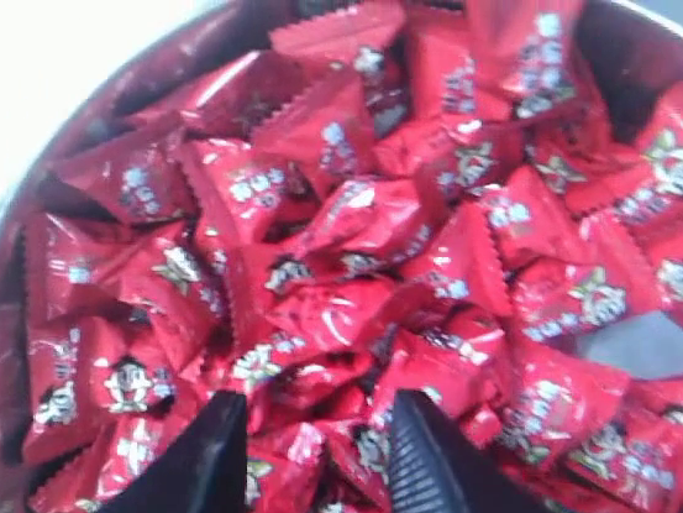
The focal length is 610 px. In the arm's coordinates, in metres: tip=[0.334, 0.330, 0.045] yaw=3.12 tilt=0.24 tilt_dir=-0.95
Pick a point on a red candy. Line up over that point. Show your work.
Red candy: pixel (565, 398)
Where the gripper would land: (336, 378)
Error right in the picture ≈ 0.057 m
Error up in the picture ≈ -0.005 m
Picture right, in the arm's axes = (cos(yaw), sin(yaw)) = (cos(3.12), sin(3.12)) = (-1.000, 0.022)
Picture up, in the arm's axes = (-sin(yaw), cos(yaw)) = (-0.022, -1.000)
Move = error right × picture right + error up × picture up = 0.057 × (-1.000, 0.022) + (-0.005) × (-0.022, -1.000) = (-0.057, 0.006) m
Target = tip + move = (0.334, 0.330) + (-0.057, 0.006) = (0.277, 0.336) m
Distance to move = √((-0.057)² + 0.006²) = 0.057 m
Already lined up (within 0.02 m)? 0.057 ≥ 0.02, so no
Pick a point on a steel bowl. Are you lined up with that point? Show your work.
Steel bowl: pixel (641, 46)
Where the gripper would land: (336, 378)
Error right in the picture ≈ 0.063 m
Error up in the picture ≈ 0.079 m
Picture right, in the arm's axes = (cos(yaw), sin(yaw)) = (cos(3.12), sin(3.12)) = (-1.000, 0.022)
Picture up, in the arm's axes = (-sin(yaw), cos(yaw)) = (-0.022, -1.000)
Move = error right × picture right + error up × picture up = 0.063 × (-1.000, 0.022) + 0.079 × (-0.022, -1.000) = (-0.065, -0.078) m
Target = tip + move = (0.334, 0.330) + (-0.065, -0.078) = (0.269, 0.252) m
Distance to move = √((-0.065)² + (-0.078)²) = 0.102 m
Lined up (within 0.02 m)? 0.102 ≥ 0.02, so no
